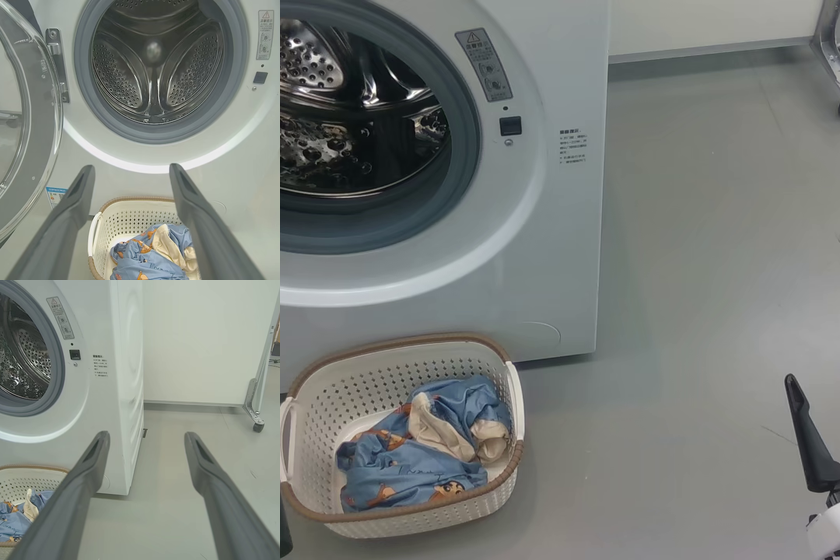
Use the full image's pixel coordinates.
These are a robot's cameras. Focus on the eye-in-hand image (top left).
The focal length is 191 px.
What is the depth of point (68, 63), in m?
0.356
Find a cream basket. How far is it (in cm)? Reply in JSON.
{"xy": [128, 222], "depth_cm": 49.0}
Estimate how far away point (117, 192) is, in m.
0.489
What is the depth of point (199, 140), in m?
0.432
